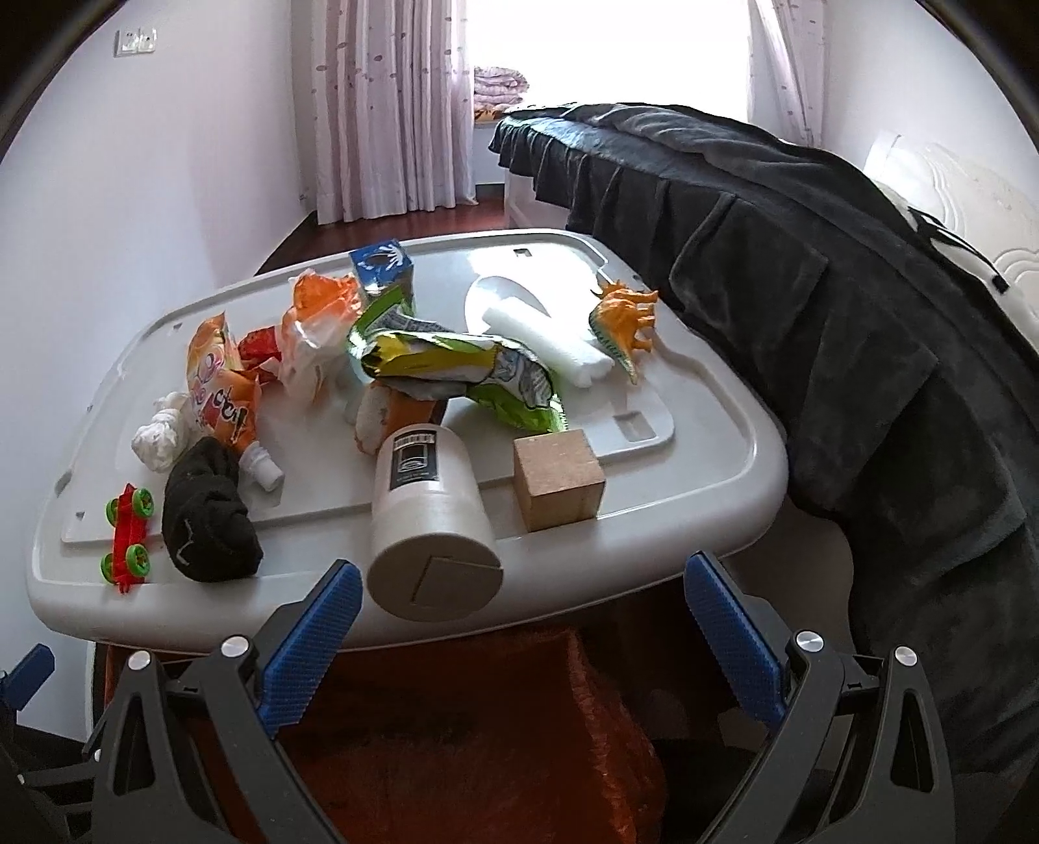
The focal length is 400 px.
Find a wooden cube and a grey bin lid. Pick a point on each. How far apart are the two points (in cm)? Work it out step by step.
Wooden cube: at (558, 480), depth ≈ 18.3 cm
Grey bin lid: at (734, 454), depth ≈ 24.1 cm
Offset across the image ≈ 12.4 cm
Depth offset = 24.1 - 18.3 = 5.8 cm
Distance = sqrt(offset across the image^2 + depth offset^2) = sqrt(12.4^2 + 5.8^2) = 13.7 cm
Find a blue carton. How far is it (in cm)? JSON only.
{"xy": [384, 266], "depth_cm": 31.1}
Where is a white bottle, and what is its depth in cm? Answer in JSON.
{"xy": [428, 512], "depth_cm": 13.3}
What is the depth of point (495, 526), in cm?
20.4
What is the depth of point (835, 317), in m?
0.214
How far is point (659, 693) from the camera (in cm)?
43.1
